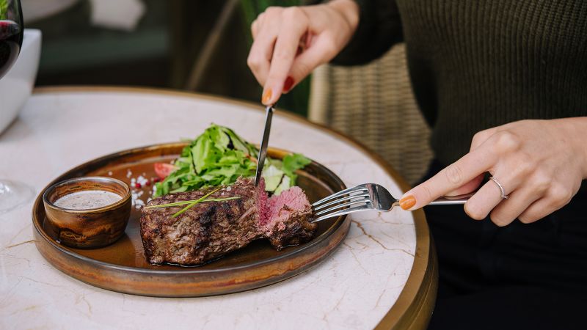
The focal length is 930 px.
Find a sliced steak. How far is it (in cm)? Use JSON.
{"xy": [224, 222], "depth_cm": 77.7}
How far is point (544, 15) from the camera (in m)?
0.96
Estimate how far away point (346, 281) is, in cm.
77.1
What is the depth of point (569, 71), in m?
0.99
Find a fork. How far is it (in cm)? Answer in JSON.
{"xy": [367, 201], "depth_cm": 80.6}
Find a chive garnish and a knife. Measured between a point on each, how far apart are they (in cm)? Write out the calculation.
Chive garnish: at (192, 202), depth ≈ 78.3 cm
Knife: at (263, 144), depth ≈ 90.4 cm
Offset across the image ≈ 7.6 cm
Depth offset = 90.4 - 78.3 = 12.1 cm
Distance = √(offset across the image² + depth offset²) = √(7.6² + 12.1²) = 14.3 cm
